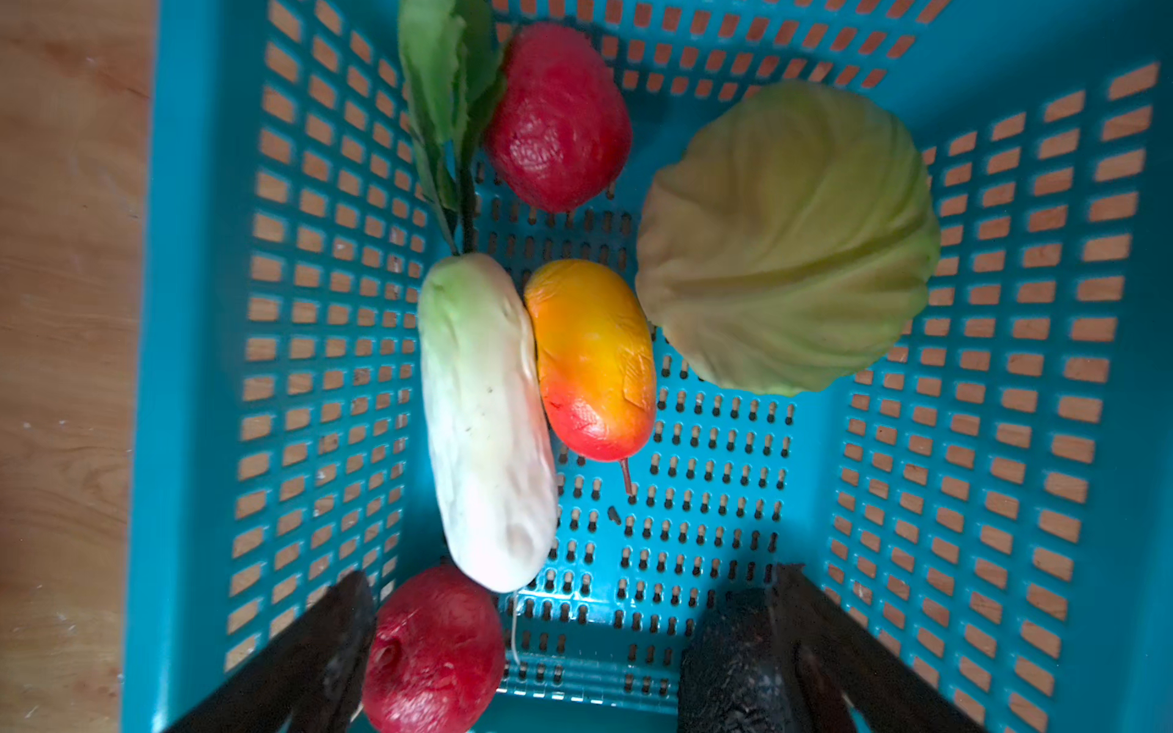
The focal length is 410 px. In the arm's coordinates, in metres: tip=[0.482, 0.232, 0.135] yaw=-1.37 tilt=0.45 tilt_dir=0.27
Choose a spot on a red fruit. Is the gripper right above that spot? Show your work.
Red fruit: pixel (559, 128)
Where the gripper would land: (576, 458)
Error right in the picture ~ -0.003 m
Error up in the picture ~ 0.124 m
Picture right, in the arm's axes = (cos(yaw), sin(yaw)) = (cos(-1.37), sin(-1.37)) = (0.199, -0.980)
Picture up, in the arm's axes = (-sin(yaw), cos(yaw)) = (0.980, 0.199)
Move = error right * picture right + error up * picture up = -0.003 * (0.199, -0.980) + 0.124 * (0.980, 0.199) = (0.121, 0.028) m
Goal = tip + move = (0.482, 0.232) + (0.121, 0.028) = (0.603, 0.260) m
Distance to move = sqrt(0.121**2 + 0.028**2) = 0.124 m
Lined up (within 0.02 m)? 0.124 >= 0.02, so no
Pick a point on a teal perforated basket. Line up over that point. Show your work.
Teal perforated basket: pixel (963, 487)
Where the gripper would land: (576, 458)
Error right in the picture ~ 0.137 m
Error up in the picture ~ 0.005 m, ignoring height (the point only appears below the landing spot because of the viewpoint)
Picture right, in the arm's axes = (cos(yaw), sin(yaw)) = (cos(-1.37), sin(-1.37)) = (0.199, -0.980)
Picture up, in the arm's axes = (-sin(yaw), cos(yaw)) = (0.980, 0.199)
Move = error right * picture right + error up * picture up = 0.137 * (0.199, -0.980) + 0.005 * (0.980, 0.199) = (0.032, -0.133) m
Goal = tip + move = (0.482, 0.232) + (0.032, -0.133) = (0.514, 0.099) m
Distance to move = sqrt(0.032**2 + (-0.133)**2) = 0.137 m
Already lined up (within 0.02 m)? 0.137 >= 0.02, so no
